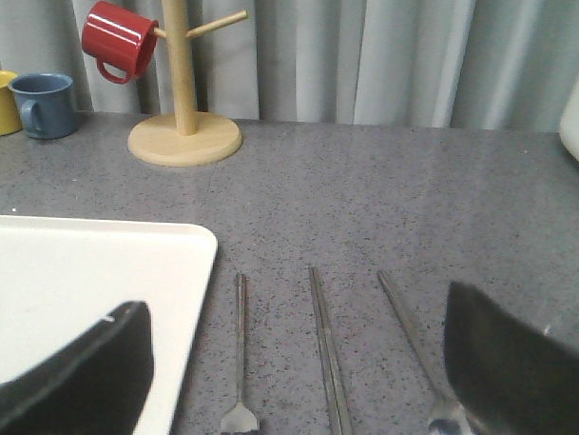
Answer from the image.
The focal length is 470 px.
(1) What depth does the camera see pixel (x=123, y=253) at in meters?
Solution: 0.441 m
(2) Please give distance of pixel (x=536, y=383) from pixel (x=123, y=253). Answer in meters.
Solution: 0.412 m
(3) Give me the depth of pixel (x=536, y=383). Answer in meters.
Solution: 0.078 m
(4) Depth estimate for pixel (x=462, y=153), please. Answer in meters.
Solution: 0.634 m
